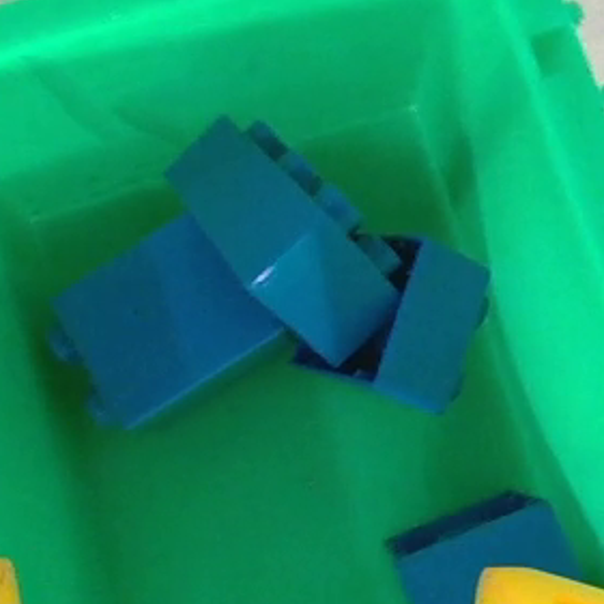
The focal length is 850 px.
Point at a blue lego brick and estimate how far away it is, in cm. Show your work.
Position in the image: (160, 323)
Edges: (117, 258), (199, 386)
Size in the image = √((199 − 117)² + (386 − 258)²) = 152 px
True size ≈ 3.1 cm
Distance = focal length × true size / size in the image = 850 × 3.1 / 152 = 17.3 cm
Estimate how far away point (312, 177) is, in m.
0.162
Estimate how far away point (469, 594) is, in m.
0.157
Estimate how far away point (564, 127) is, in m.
0.126
